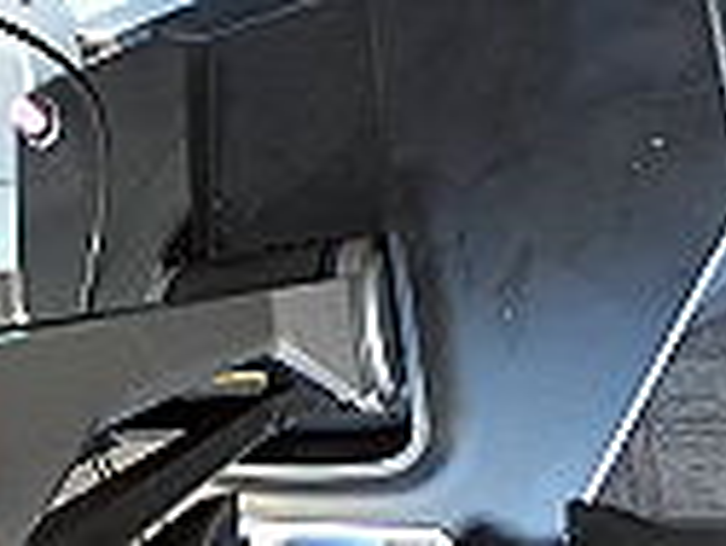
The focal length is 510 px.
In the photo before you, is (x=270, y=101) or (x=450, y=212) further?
(x=270, y=101)

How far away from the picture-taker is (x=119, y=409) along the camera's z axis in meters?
0.143

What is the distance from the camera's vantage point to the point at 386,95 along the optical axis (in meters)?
0.430

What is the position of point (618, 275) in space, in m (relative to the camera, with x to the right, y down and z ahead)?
(0.178, 0.002, 0.372)

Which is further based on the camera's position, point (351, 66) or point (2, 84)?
point (2, 84)

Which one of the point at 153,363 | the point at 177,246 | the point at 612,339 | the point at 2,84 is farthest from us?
the point at 2,84

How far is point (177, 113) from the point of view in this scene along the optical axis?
0.484 metres

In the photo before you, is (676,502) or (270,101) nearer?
(270,101)

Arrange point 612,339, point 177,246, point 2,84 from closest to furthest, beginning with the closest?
point 612,339 < point 177,246 < point 2,84

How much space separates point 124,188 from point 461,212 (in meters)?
0.330

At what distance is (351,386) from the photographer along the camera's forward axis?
1.000 feet

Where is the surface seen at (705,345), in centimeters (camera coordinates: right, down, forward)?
(39.1, 8.4, 61.6)

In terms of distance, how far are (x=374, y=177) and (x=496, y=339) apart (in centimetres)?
17.3

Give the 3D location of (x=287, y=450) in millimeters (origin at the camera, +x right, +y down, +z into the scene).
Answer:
(-65, 152, 430)

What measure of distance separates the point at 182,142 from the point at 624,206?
1.249 ft

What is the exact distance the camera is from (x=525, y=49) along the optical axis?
1.313 feet

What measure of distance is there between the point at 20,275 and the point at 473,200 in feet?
1.572

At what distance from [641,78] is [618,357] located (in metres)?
0.197

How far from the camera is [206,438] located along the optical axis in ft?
0.644

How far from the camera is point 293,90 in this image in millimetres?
491

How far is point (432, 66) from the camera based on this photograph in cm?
42.0

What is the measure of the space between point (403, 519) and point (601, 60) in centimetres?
37.4

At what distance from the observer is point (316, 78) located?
48.6cm
